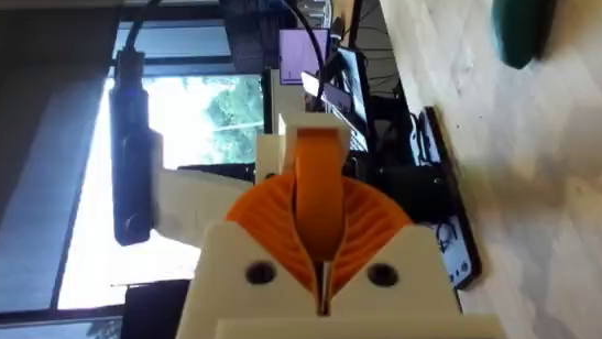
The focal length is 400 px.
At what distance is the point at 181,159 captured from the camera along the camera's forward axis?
10.246ft

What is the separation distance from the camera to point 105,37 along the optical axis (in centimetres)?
317.4

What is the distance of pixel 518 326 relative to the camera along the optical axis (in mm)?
315

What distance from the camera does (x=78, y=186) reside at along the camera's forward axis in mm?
2630

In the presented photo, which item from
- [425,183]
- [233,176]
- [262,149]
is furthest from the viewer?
[425,183]

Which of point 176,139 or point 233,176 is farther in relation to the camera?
point 176,139

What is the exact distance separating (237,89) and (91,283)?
5.842 ft

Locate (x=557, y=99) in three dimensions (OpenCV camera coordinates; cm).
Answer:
(16.5, -4.5, 25.5)

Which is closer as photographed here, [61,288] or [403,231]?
[403,231]

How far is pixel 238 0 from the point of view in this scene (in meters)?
1.888

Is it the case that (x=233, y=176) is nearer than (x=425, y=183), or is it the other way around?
(x=233, y=176)

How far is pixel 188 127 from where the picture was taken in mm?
3225

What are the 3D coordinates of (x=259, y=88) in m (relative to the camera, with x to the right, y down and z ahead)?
(-0.349, -0.677, 3.365)

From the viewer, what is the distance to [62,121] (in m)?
2.831

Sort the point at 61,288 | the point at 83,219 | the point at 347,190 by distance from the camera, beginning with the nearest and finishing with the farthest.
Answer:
1. the point at 347,190
2. the point at 61,288
3. the point at 83,219

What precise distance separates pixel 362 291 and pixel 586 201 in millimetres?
197

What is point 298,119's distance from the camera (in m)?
0.165

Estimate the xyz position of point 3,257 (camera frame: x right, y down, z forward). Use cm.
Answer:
(-174.4, 51.4, 240.7)

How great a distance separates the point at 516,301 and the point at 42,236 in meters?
2.785

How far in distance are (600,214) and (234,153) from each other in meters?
3.015

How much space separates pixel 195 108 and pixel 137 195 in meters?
3.064

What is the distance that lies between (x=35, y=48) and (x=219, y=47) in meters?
1.363

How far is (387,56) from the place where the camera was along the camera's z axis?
2455 millimetres
